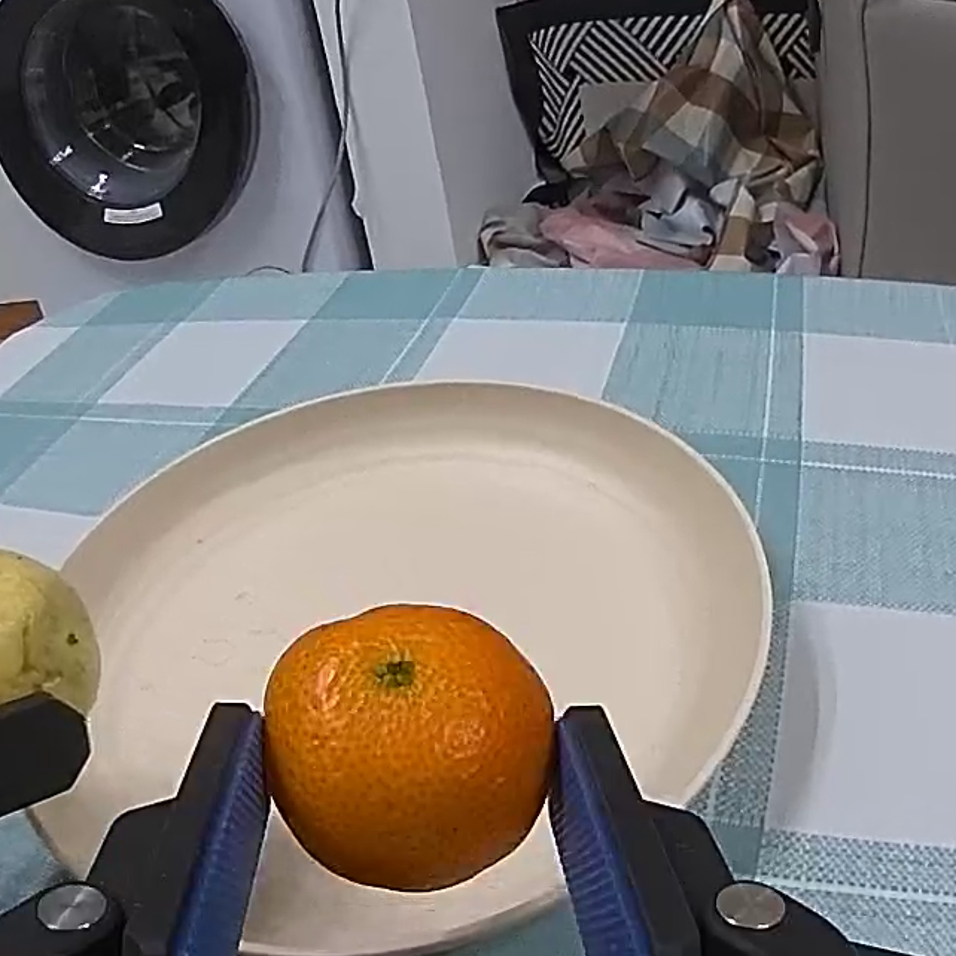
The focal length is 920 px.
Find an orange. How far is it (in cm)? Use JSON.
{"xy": [408, 728], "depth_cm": 11.1}
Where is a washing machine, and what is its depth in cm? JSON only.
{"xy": [69, 82], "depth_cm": 129.4}
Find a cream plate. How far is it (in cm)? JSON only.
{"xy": [550, 512], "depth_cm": 27.0}
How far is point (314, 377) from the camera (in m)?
0.381
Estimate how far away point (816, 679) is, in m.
0.212
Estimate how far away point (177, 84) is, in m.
1.499
